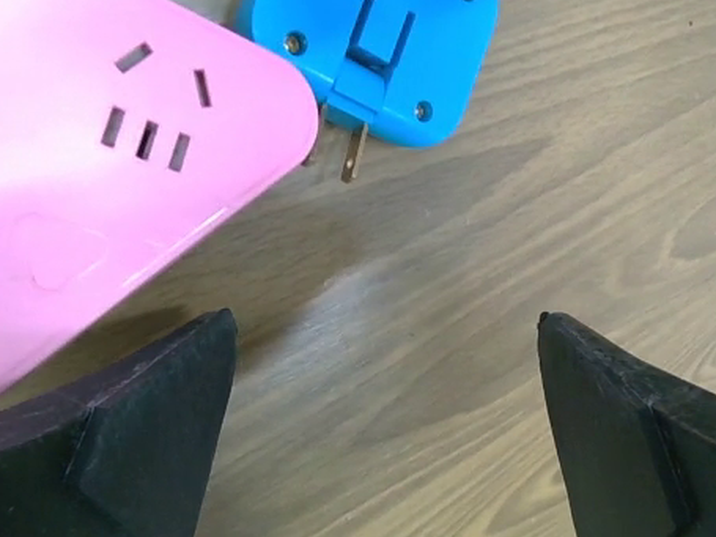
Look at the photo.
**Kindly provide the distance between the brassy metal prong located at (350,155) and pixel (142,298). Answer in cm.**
6.6

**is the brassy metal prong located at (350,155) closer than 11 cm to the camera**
no

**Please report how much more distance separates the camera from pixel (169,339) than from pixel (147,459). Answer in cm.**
2.1

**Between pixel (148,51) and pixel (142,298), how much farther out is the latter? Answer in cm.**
4.1

